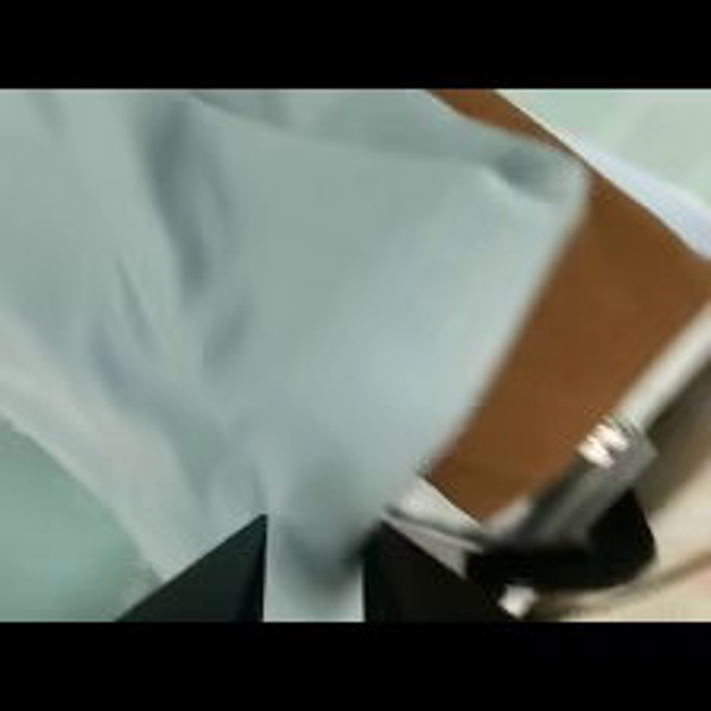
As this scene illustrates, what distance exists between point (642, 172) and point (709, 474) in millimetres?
202

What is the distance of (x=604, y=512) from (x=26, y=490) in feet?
1.229

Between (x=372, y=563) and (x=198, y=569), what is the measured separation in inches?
1.67

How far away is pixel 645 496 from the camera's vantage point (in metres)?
0.473

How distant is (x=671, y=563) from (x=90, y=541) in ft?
1.295

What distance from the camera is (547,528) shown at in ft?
1.568

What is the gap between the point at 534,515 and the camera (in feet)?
1.552

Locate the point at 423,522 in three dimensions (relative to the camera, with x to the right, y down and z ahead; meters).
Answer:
(0.076, 0.084, 0.478)

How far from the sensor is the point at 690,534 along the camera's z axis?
486mm

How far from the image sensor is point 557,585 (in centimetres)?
49.9

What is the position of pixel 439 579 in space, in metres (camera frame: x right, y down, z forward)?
(0.027, 0.038, 0.150)

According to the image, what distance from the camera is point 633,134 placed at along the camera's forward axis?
0.375m

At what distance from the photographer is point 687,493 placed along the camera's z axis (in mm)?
471

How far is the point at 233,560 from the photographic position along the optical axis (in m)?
0.160

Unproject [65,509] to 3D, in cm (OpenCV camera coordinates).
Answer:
(-16.1, 7.6, 48.0)

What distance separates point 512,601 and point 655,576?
0.098 metres

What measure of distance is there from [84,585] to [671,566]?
40.5 cm

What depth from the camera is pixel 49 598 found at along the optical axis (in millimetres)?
510
